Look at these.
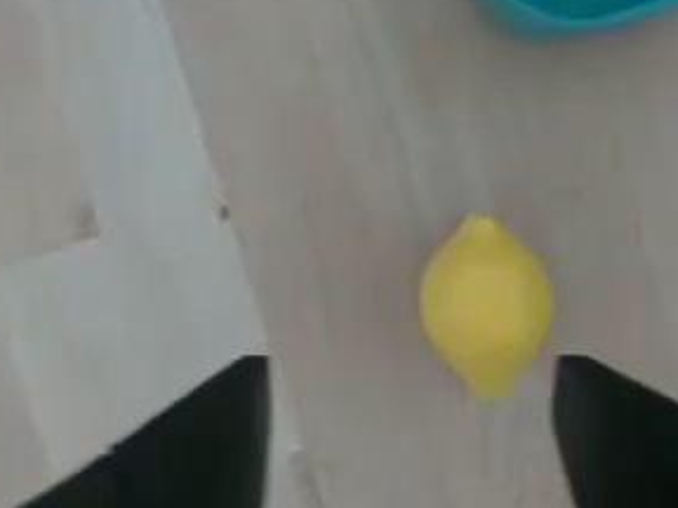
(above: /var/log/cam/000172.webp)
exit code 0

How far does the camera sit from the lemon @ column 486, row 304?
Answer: 236 mm
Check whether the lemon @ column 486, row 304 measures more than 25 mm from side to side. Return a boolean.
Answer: True
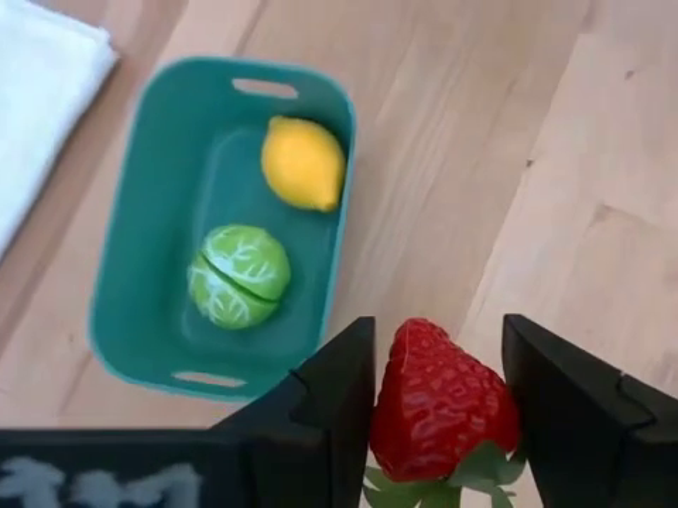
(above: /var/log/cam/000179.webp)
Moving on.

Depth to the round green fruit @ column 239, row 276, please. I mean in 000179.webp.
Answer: 219 mm
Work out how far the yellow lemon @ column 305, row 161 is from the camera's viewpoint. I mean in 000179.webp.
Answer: 230 mm
